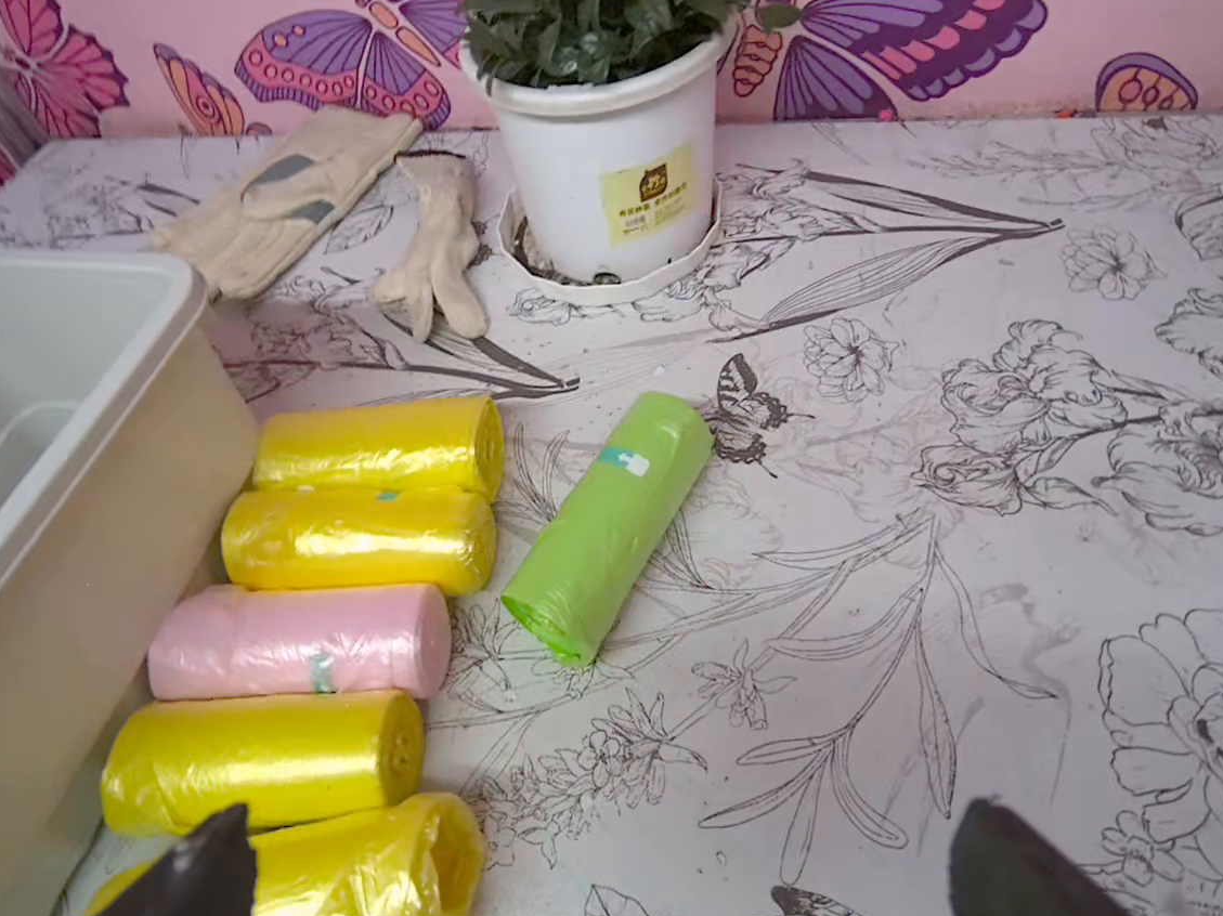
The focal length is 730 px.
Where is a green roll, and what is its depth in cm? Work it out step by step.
Pixel: (589, 555)
Endpoints: (565, 499), (655, 550)
Size in pixels = sqrt((655 - 565)^2 + (550 - 499)^2) = 103 px
Actual size: about 4.9 cm
Depth = focal length * actual size / size in pixels = 730 * 4.9 / 103 = 34.7 cm
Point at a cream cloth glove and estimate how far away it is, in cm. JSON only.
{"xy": [243, 236], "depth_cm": 59.6}
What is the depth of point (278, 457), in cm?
39.9
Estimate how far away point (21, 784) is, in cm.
28.8
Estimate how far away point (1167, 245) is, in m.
0.46
